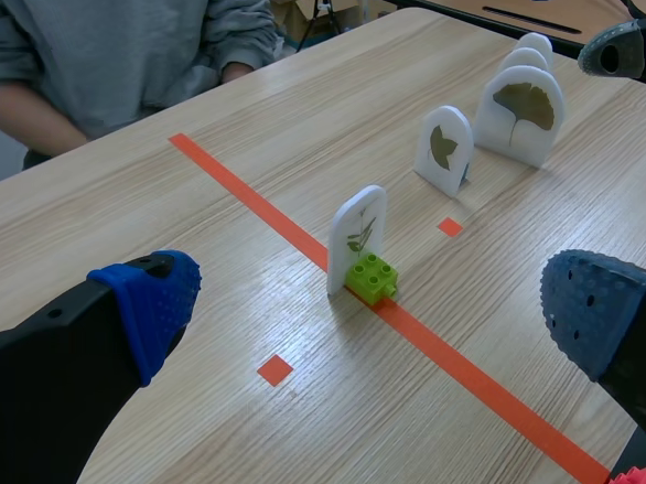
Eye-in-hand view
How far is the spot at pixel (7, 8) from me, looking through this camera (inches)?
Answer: About 25.4 inches
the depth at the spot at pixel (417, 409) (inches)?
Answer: About 11.8 inches
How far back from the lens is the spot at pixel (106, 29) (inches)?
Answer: About 27.1 inches
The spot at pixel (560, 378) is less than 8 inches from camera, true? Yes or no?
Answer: No
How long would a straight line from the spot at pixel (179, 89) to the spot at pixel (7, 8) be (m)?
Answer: About 0.255 meters
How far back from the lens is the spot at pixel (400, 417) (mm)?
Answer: About 298 millimeters
